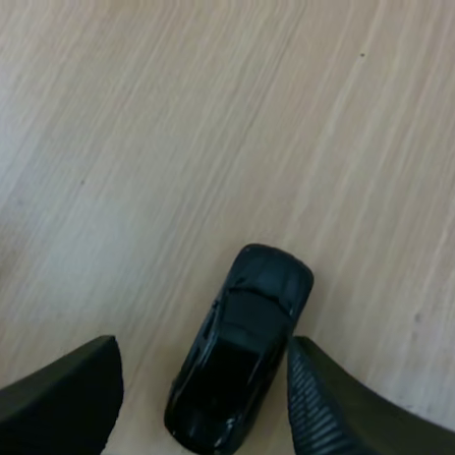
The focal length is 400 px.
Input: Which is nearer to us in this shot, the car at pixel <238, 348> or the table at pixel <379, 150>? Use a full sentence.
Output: The nearer to the camera, of the car at pixel <238, 348> and the table at pixel <379, 150>, is the car.
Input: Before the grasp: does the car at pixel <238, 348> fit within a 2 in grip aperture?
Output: yes
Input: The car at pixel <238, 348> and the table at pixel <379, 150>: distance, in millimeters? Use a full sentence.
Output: The table at pixel <379, 150> lies at a distance from the car at pixel <238, 348> of about 90 mm.
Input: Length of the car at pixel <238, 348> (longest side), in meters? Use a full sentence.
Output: The actual length of the car at pixel <238, 348> is close to 0.068 m.
